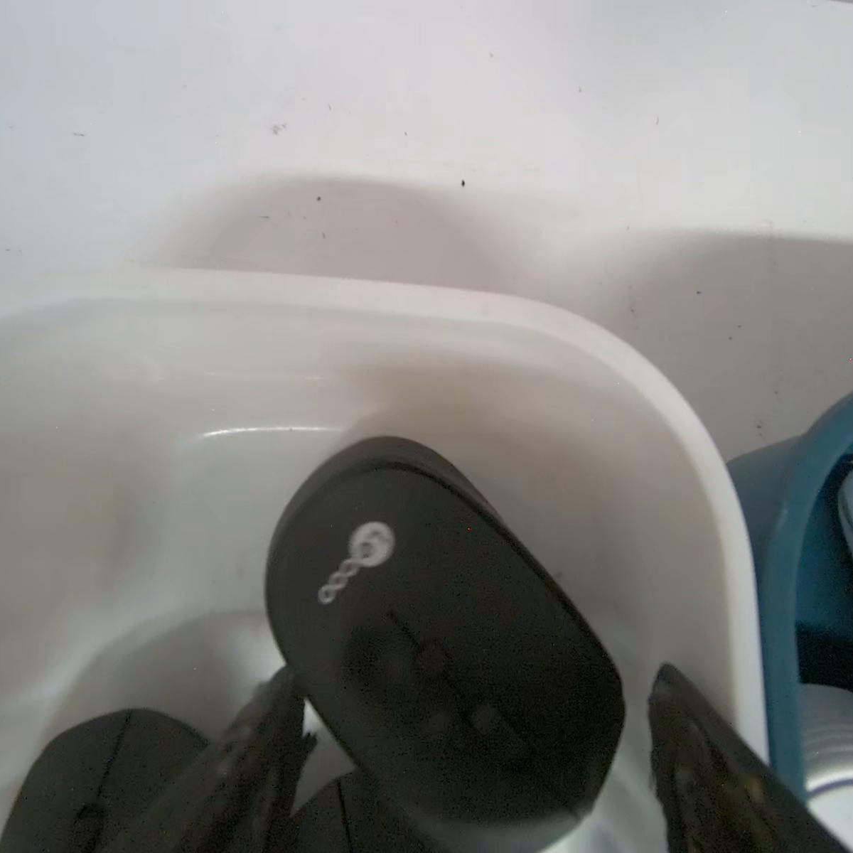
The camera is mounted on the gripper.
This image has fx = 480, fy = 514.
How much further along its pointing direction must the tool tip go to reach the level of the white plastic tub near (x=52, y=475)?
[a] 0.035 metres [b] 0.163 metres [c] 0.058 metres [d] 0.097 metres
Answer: [a]
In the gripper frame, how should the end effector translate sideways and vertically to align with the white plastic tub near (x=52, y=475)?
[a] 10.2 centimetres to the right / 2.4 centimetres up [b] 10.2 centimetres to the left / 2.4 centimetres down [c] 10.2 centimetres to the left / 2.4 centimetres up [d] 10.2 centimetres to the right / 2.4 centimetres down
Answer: [c]
